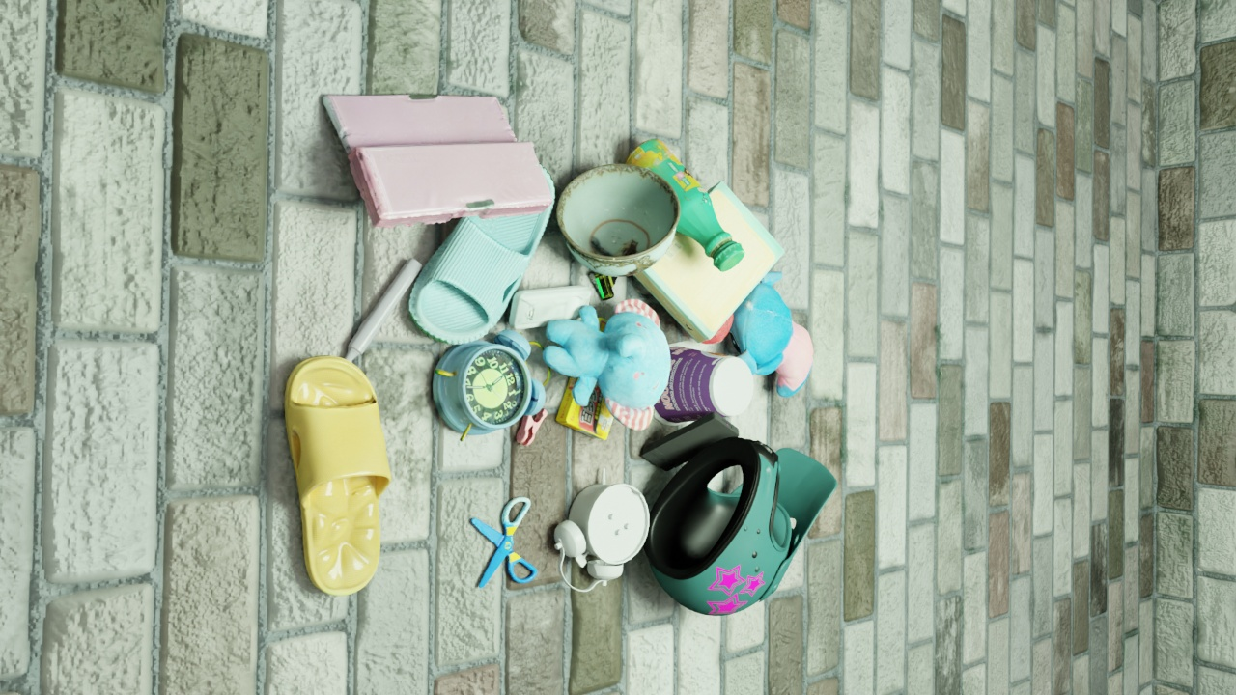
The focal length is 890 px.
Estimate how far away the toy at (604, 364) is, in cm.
113.8
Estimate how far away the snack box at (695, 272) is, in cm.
126.1
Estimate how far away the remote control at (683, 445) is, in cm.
124.5
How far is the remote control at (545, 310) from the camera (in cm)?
113.7
